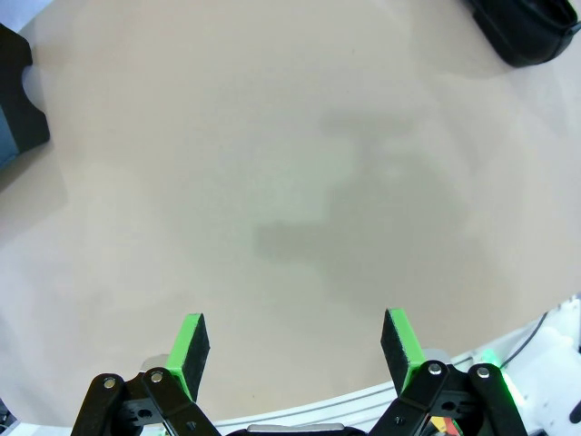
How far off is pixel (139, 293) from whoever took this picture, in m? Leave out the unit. 0.336
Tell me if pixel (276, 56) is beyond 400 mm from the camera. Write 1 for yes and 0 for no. 0
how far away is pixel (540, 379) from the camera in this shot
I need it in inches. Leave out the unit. 14.1
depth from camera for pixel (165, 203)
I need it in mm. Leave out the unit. 315
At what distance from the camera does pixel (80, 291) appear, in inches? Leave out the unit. 13.5
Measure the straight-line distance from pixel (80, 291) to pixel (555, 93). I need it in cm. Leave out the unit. 60.3
